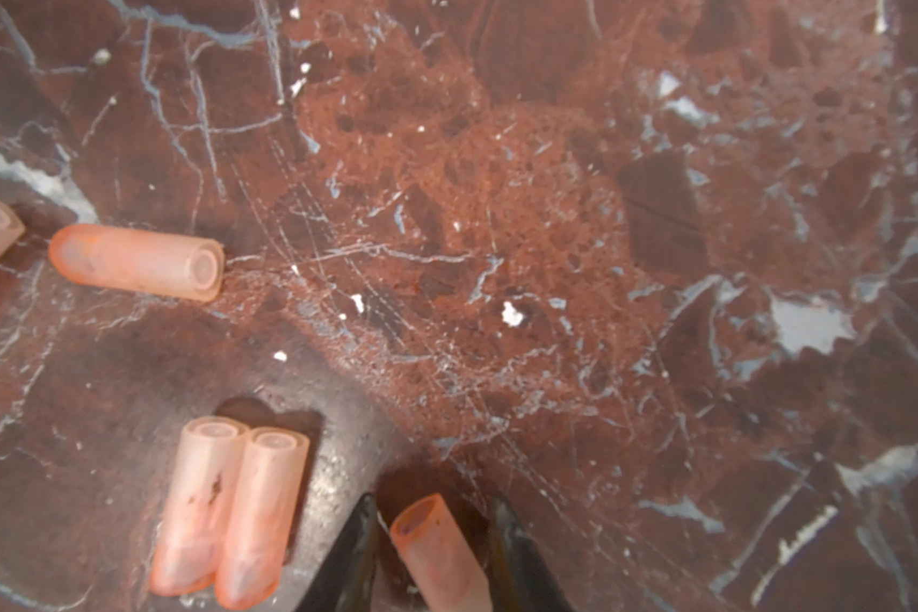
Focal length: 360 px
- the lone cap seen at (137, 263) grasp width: 0.015 m.
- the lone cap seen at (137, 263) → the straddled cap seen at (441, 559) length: 0.105 m.
